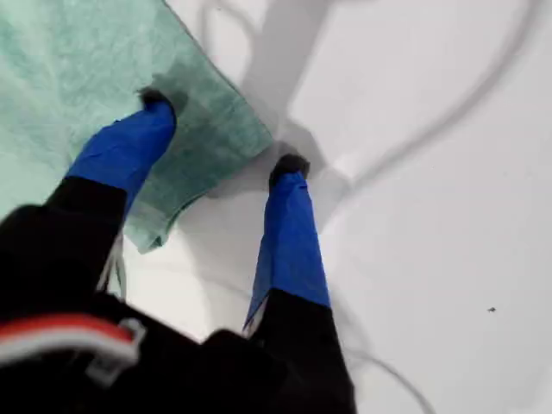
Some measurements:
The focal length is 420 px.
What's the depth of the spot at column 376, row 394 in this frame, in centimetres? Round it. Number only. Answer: 28
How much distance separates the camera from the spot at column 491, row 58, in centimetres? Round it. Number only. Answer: 17
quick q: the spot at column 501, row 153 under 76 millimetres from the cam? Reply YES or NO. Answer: NO.
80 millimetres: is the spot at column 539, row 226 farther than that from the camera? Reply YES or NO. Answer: YES.
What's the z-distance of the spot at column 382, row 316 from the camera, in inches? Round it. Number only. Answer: 10
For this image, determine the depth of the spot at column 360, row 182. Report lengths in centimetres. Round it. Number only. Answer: 21
